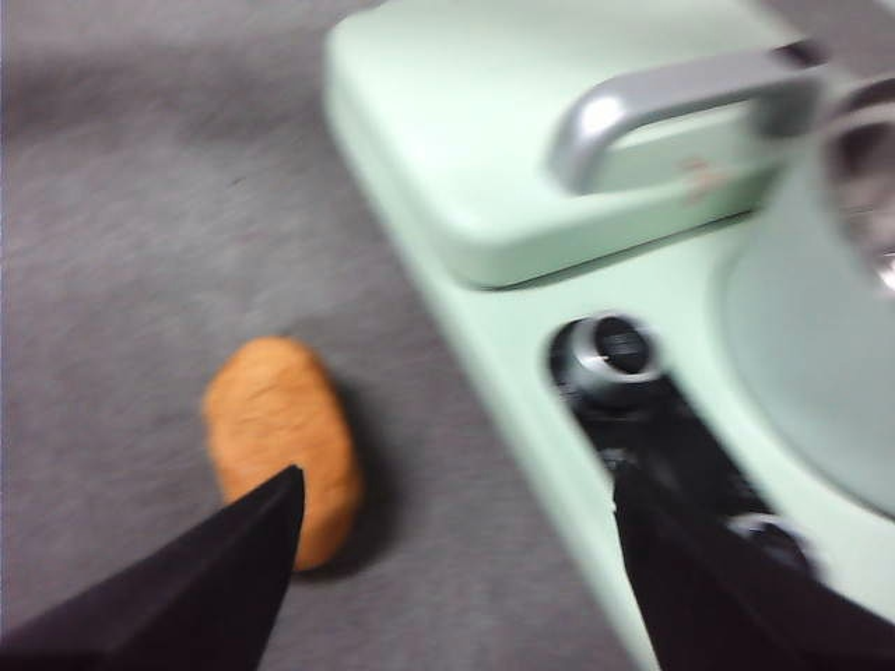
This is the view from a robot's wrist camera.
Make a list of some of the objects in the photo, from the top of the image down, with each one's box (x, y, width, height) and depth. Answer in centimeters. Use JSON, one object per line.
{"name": "mint green toy stove", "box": [326, 0, 569, 668], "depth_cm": 25.6}
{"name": "gray metal pot", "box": [723, 78, 172, 438], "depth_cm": 21.3}

